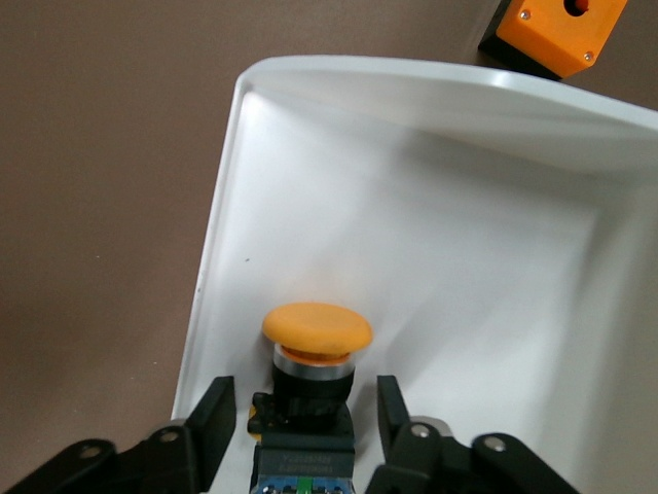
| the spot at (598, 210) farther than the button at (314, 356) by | 4 centimeters |
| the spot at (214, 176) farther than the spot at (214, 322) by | 20 centimeters |
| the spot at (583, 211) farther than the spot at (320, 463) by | 4 centimeters |
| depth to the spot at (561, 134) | 13 centimeters |
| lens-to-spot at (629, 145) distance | 13 centimeters |
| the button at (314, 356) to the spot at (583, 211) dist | 13 centimeters |
